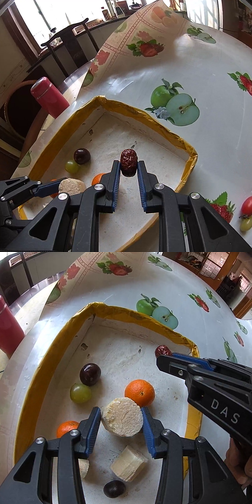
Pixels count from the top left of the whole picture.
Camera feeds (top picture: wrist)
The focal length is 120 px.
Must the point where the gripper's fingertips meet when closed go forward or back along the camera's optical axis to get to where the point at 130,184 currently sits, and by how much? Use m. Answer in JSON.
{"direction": "forward", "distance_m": 0.026}

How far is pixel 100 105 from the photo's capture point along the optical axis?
0.211 metres

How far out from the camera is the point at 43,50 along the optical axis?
71.4 cm

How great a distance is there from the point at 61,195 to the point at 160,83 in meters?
0.225

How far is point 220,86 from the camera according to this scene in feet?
0.528

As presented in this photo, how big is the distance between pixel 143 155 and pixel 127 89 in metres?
0.139

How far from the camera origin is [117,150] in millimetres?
186

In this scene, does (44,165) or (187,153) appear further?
(44,165)

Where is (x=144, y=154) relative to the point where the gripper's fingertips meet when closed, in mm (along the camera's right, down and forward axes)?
(24, -3, 44)

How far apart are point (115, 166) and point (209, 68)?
253 mm

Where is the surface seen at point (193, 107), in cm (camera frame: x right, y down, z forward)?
(10.9, -3.2, 17.1)

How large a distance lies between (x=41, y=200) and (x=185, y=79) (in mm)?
381

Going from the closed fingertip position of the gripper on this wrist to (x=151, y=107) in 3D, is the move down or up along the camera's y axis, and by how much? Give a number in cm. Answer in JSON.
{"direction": "up", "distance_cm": 7.7}

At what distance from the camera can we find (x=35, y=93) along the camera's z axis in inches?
9.43

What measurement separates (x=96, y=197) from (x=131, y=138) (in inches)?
5.07

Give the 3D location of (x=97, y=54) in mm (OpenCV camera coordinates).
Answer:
(-69, -178, 251)

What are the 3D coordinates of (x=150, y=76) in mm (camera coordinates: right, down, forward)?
(50, -104, 227)

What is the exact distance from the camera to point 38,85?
9.19 inches

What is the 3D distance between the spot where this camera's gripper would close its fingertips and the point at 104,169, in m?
0.065

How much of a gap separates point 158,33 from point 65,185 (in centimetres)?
39.1

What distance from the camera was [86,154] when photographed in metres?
0.178

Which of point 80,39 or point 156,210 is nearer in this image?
point 156,210

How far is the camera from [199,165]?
5.40 inches

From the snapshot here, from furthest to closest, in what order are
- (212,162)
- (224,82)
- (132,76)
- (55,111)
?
1. (55,111)
2. (132,76)
3. (224,82)
4. (212,162)

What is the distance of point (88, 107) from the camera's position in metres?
0.198

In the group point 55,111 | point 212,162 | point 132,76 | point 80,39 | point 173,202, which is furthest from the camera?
point 80,39

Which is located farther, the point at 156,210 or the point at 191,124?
the point at 191,124
